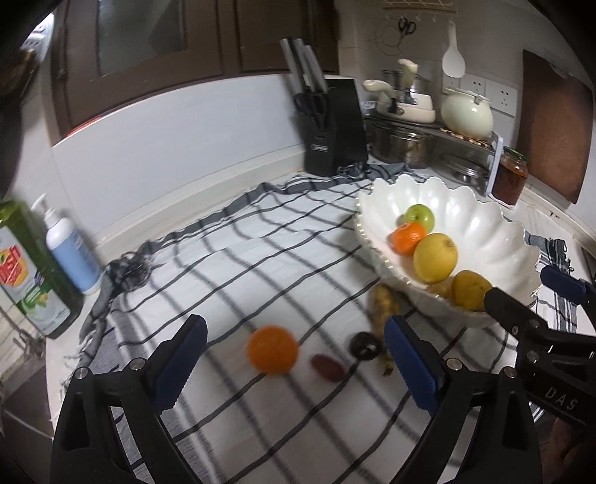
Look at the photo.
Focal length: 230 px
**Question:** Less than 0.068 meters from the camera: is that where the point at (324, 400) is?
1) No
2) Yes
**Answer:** 1

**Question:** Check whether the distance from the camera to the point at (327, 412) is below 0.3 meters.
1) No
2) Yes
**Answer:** 2

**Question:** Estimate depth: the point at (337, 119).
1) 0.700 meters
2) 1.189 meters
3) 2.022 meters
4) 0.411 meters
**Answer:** 4

